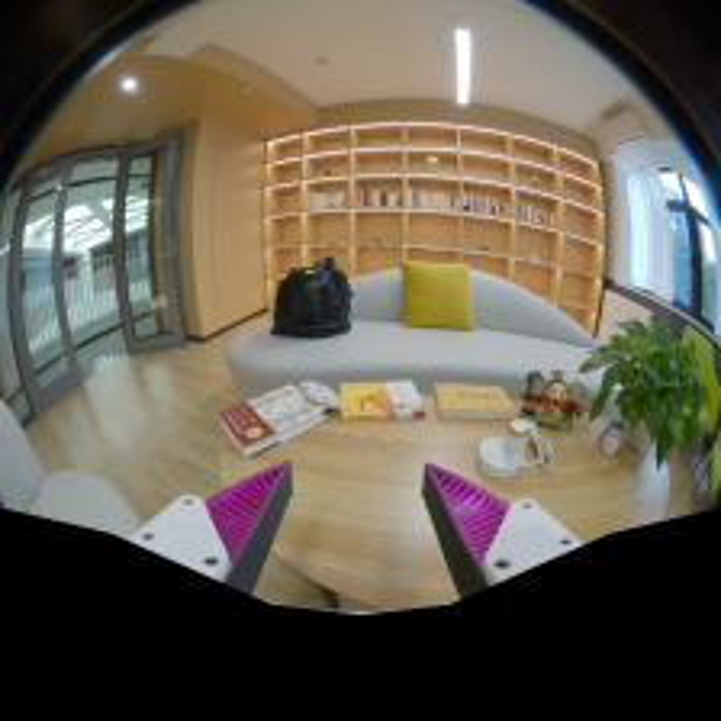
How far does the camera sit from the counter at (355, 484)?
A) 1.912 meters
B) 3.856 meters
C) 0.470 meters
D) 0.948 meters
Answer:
C
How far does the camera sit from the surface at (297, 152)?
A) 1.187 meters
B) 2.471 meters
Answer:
B
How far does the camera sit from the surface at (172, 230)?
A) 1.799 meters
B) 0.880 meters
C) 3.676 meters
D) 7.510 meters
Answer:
A
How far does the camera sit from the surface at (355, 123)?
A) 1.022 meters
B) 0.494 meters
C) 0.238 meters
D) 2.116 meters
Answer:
D
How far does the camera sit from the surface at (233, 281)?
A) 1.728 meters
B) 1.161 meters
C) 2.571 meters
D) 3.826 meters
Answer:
C
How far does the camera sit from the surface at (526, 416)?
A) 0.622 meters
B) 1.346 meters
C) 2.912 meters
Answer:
A
